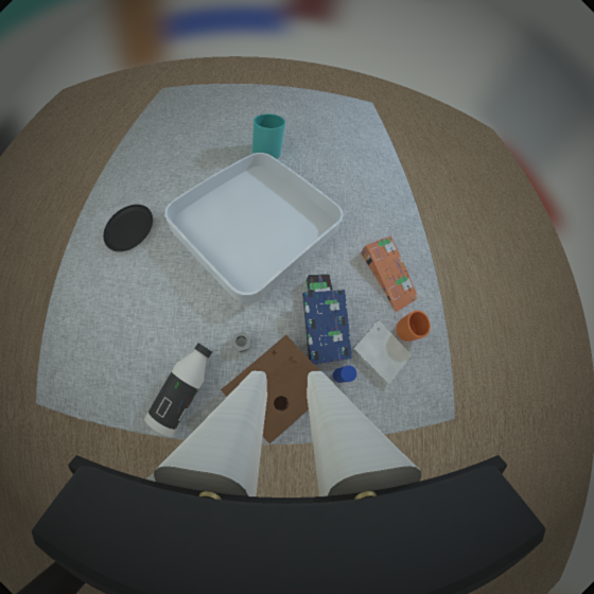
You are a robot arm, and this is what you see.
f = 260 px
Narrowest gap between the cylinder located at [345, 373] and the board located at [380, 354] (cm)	3.8 cm
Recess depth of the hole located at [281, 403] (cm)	2.5 cm
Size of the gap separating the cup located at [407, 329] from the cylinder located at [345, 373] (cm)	13.8 cm
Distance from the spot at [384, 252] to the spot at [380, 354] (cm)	22.3 cm
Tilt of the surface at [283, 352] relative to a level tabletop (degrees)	1°
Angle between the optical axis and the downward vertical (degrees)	22°
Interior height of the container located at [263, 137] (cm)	10.0 cm
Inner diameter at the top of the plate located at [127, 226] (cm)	13.1 cm
